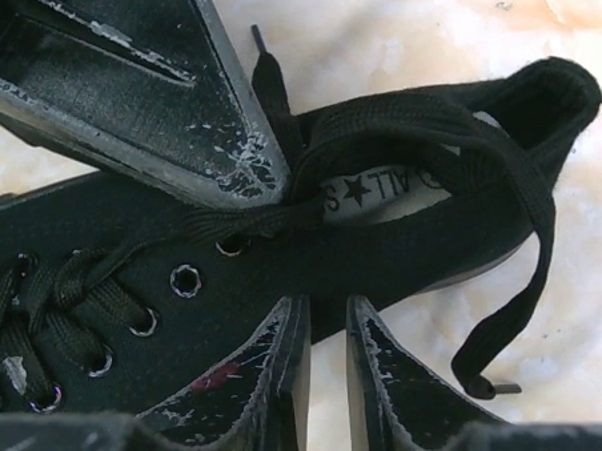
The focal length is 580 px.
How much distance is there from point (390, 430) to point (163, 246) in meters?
0.102

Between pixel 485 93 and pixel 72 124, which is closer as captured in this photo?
pixel 72 124

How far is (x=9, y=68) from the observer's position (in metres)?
0.131

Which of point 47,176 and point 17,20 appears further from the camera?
point 47,176

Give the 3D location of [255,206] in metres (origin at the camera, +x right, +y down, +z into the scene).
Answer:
(-0.011, -0.005, 0.149)

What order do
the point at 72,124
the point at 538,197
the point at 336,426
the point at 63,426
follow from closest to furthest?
1. the point at 63,426
2. the point at 72,124
3. the point at 538,197
4. the point at 336,426

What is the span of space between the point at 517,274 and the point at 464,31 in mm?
100

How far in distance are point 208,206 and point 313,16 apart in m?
0.119

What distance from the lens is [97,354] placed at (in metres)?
0.156

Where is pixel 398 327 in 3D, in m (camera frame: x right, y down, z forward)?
(0.034, 0.036, 0.199)

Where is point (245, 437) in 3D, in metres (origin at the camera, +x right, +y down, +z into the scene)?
(-0.006, 0.025, 0.067)

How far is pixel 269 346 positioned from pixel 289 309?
26 millimetres

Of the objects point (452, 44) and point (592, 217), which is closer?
point (592, 217)

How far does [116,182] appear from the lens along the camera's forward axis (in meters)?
0.179

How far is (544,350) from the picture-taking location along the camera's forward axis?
194mm

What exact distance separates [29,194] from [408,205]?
11.6 cm

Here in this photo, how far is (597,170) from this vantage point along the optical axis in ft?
0.686

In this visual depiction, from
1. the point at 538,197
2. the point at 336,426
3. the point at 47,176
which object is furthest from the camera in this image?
the point at 47,176

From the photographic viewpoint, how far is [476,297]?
0.655 ft

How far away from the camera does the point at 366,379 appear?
9.2cm

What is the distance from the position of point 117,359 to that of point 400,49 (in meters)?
0.154

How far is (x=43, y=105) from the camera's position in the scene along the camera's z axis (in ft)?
0.420

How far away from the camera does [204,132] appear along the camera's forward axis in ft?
0.435
